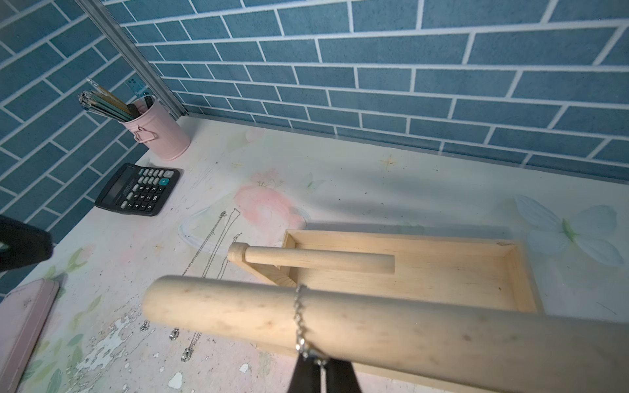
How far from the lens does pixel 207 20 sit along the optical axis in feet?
1.375

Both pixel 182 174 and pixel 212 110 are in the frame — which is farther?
pixel 212 110

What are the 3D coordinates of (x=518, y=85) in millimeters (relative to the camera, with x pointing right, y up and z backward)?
(263, 144, -288)

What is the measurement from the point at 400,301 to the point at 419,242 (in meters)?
0.246

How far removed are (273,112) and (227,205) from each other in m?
0.247

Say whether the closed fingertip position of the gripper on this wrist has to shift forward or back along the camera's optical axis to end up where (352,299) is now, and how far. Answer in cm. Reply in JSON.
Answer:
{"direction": "back", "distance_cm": 2.1}

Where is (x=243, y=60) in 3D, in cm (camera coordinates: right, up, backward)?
(-15.2, 27.6, -45.7)

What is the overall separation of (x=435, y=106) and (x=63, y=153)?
0.817m

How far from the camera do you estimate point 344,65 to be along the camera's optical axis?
14.58 inches

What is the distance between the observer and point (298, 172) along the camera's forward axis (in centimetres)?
45.0

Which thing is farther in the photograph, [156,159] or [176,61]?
[156,159]

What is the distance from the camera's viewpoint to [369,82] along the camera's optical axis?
374 millimetres

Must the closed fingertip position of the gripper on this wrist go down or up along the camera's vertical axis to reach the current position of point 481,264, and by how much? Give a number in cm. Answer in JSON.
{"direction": "down", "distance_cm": 2.3}

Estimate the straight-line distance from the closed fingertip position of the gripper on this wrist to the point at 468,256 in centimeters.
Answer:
28.2

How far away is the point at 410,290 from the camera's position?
29.3 centimetres

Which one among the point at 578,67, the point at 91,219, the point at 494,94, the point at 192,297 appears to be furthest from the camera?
the point at 91,219

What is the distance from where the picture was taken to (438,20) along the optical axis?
273 millimetres

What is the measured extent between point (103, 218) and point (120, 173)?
10.6cm

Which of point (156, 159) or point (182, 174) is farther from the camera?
point (156, 159)

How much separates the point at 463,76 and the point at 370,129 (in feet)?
0.575

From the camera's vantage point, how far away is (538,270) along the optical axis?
274mm

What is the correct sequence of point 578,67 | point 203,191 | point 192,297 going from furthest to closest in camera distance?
point 203,191 > point 578,67 > point 192,297

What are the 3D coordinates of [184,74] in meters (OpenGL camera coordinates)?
(-0.349, 0.316, -0.578)

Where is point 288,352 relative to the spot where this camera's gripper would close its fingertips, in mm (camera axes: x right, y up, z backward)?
(-38, -130, -192)

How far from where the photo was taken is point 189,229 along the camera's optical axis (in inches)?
17.33

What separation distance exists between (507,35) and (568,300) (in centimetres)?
29.4

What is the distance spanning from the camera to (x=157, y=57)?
1.875ft
